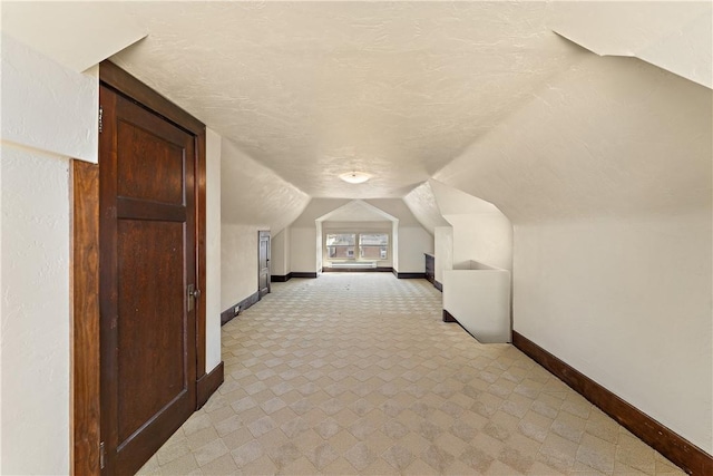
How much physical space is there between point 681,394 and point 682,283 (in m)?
0.63

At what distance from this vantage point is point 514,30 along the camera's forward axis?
1095mm

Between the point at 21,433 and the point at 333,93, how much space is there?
2.01 meters

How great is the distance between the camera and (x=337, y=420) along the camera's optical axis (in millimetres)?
1947

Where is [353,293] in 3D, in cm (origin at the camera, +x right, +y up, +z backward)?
(-6, -126, -622)

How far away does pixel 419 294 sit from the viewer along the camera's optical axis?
6.12m

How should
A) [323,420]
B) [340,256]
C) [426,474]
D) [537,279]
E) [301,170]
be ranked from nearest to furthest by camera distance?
[426,474], [323,420], [537,279], [301,170], [340,256]

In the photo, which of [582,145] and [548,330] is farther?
[548,330]

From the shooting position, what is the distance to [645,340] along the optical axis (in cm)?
179

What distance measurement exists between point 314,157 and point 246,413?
94.5 inches

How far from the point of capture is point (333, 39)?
1.16 m

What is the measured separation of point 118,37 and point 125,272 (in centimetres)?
109

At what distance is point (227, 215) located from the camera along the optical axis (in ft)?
13.6

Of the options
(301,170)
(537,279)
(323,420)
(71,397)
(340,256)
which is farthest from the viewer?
(340,256)

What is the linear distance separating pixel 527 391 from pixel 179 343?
9.00 ft

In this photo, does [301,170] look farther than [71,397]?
Yes

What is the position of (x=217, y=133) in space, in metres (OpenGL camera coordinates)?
(-1.16, 0.88, -2.30)

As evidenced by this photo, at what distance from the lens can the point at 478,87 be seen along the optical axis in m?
1.53

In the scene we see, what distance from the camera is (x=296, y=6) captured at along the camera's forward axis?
3.22ft

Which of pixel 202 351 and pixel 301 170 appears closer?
pixel 202 351

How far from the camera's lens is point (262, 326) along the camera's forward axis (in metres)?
4.04

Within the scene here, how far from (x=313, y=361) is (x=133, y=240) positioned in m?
2.02

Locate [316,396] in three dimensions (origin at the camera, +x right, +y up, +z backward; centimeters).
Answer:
(-32, -130, -225)
